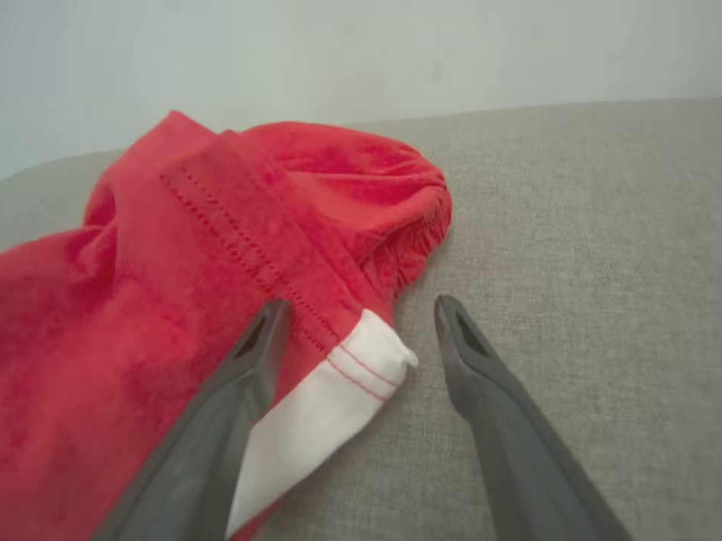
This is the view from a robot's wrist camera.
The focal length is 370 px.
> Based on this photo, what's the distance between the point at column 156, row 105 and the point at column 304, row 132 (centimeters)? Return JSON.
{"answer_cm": 51.4}
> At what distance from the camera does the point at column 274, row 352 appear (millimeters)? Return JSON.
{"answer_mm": 92}
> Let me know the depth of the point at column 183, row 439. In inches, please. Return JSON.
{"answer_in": 2.5}
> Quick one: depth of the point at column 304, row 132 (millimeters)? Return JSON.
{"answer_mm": 170}
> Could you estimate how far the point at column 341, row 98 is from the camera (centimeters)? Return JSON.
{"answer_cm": 48.8}
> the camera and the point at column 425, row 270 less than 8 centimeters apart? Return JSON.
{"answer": false}
